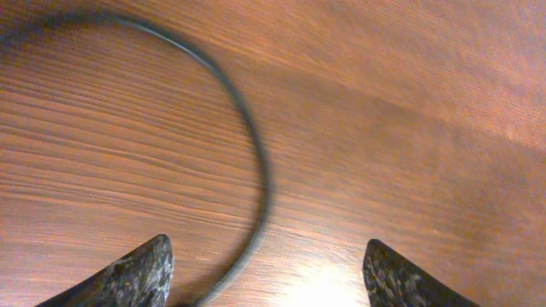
Looking at this photo, would you say point (482, 262) is nearer to the camera than point (139, 89)? Return JSON. Answer: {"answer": false}
What's the camera's distance to point (73, 108) (cm)? Return JSON. Answer: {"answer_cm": 15.1}
Judging from the image, how far is point (139, 89) from point (73, 108) (cm)? Return JSON. Answer: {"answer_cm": 3.6}
Measure point (209, 226) to point (194, 72), straight line. Answer in cm. Return JSON. Answer: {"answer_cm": 9.6}
What distance separates point (209, 226) from the camera (cm)? Return JSON. Answer: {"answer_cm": 17.6}
Camera distance of point (194, 72) (cm)? Return JSON. Answer: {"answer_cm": 16.4}
Depth estimate for point (118, 75), please. Answer in cm. Return JSON. Answer: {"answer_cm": 15.5}
From where this photo was taken, how far away is point (241, 278) (cm)? Return JSON. Answer: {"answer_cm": 18.5}
